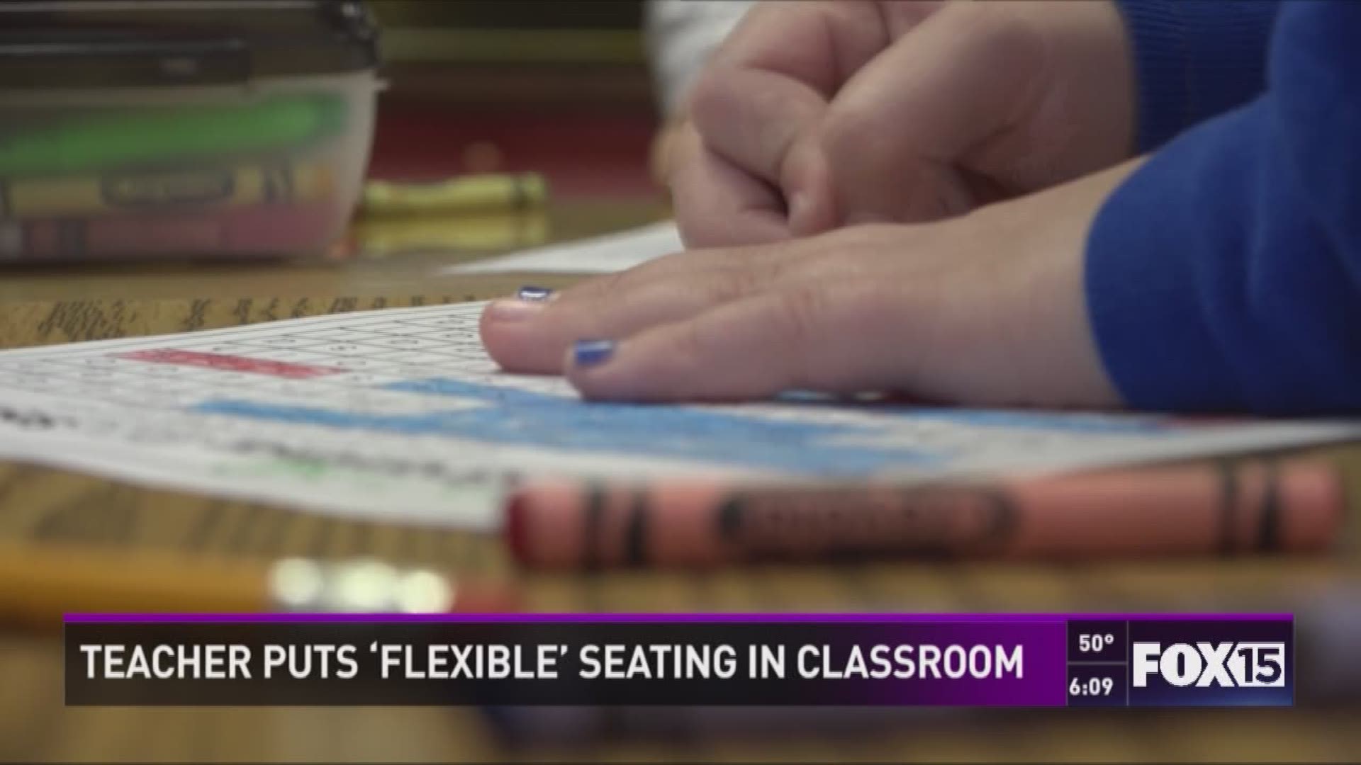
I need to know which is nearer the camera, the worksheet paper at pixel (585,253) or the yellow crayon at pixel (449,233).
The worksheet paper.

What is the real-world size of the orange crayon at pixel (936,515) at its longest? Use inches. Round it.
3 inches.

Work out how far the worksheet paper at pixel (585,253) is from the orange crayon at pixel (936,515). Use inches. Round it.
13 inches.

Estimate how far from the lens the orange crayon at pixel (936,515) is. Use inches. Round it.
11 inches.

